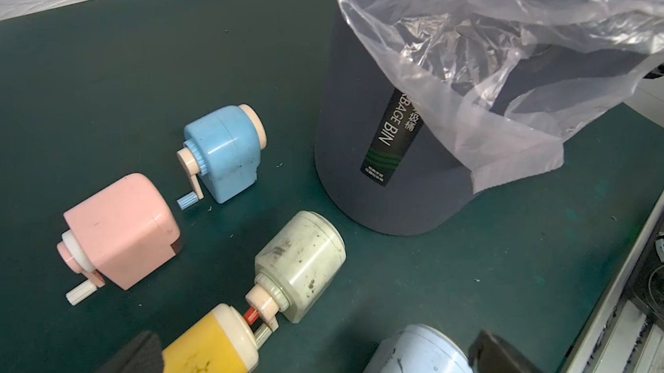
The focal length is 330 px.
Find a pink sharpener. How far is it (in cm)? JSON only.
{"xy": [121, 240], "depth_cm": 24.5}
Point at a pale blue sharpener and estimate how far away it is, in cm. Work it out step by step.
Position in the image: (224, 139)
Edges: (222, 108), (222, 203)
Size in pixels = 203 − 108 = 95 px
Physical size ≈ 9.2 cm
Distance = focal length × physical size ÷ size in pixels = 330 × 9.2 ÷ 95 = 32.0 cm
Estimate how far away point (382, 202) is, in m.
0.308
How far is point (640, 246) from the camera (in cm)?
41.7
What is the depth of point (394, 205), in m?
0.304
